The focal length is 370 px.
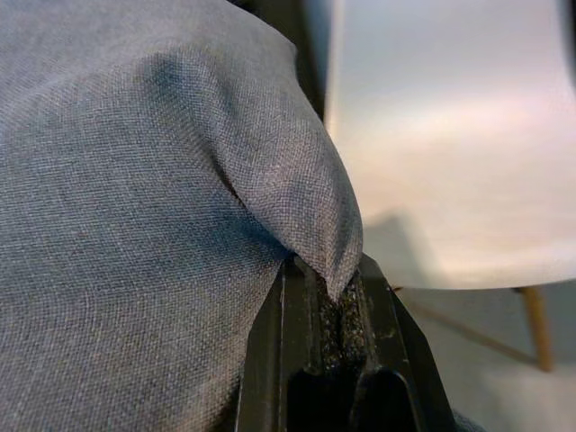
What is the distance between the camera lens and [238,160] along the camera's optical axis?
10.0 centimetres

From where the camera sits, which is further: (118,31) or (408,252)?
(408,252)

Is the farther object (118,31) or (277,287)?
(118,31)

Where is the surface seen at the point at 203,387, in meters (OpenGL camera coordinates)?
(-0.019, -0.039, -0.081)

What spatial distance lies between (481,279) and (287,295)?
0.490 m

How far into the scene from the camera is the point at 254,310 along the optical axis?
0.095 m

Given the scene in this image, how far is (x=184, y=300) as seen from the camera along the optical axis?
3.57 inches

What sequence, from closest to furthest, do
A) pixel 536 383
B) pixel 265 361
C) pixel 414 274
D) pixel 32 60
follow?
pixel 265 361 < pixel 32 60 < pixel 414 274 < pixel 536 383

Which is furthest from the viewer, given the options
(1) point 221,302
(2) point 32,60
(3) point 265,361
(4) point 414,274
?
(4) point 414,274

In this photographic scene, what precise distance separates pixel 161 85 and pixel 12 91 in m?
0.051

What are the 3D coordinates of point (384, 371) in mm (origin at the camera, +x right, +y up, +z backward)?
(17, -28, -63)

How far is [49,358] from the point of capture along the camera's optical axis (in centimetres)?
7.9

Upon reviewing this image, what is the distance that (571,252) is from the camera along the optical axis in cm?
44.9

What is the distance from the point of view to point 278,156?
9.8cm

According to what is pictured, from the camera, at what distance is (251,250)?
100 mm

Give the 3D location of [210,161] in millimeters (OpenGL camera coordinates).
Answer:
(-22, 14, -101)

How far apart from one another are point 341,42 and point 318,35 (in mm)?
297

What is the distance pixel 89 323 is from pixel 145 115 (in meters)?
0.054

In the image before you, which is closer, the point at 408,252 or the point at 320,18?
the point at 408,252

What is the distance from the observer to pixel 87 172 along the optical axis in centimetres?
9.3

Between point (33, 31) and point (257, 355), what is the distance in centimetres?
15.0

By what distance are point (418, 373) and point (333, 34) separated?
2.353 ft

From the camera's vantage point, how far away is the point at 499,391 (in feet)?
2.627
